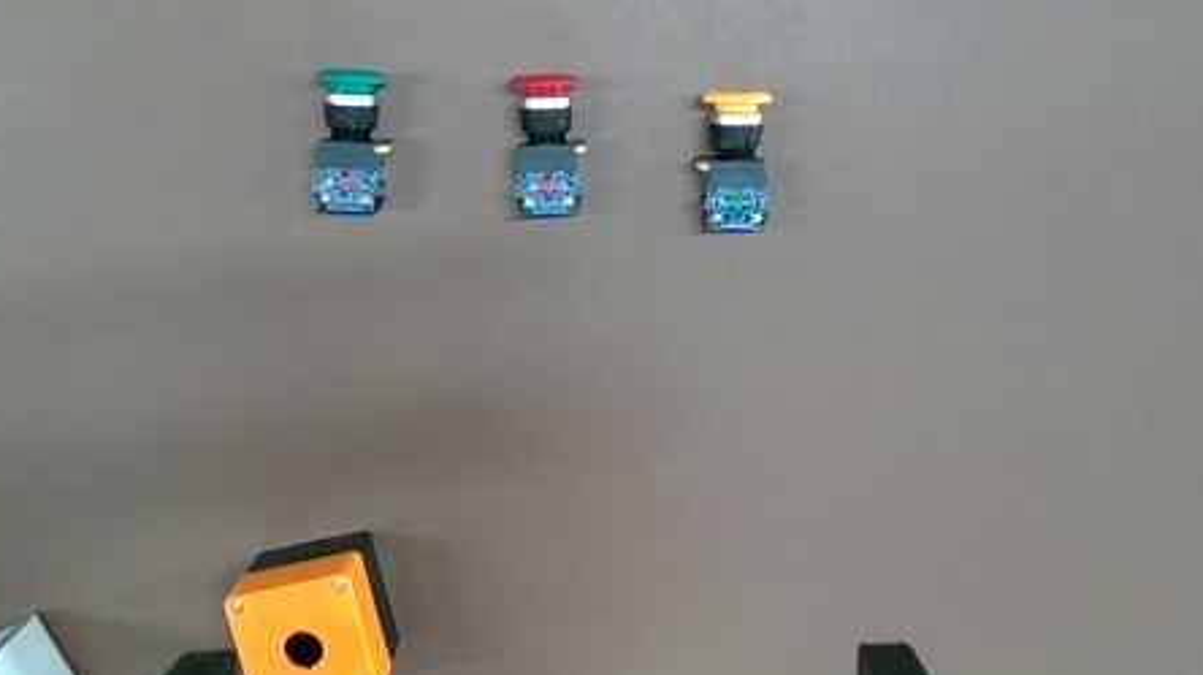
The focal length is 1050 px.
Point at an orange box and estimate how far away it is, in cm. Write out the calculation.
Pixel: (307, 611)
Edges: (236, 645), (389, 611)
Size in pixels = sqrt((389 - 236)**2 + (645 - 611)**2) = 157 px
Actual size ~ 8.6 cm
Depth = focal length * actual size / size in pixels = 1050 * 8.6 / 157 = 57.5 cm
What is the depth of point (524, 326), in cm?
61.6
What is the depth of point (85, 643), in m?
0.64
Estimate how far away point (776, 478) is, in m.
0.64
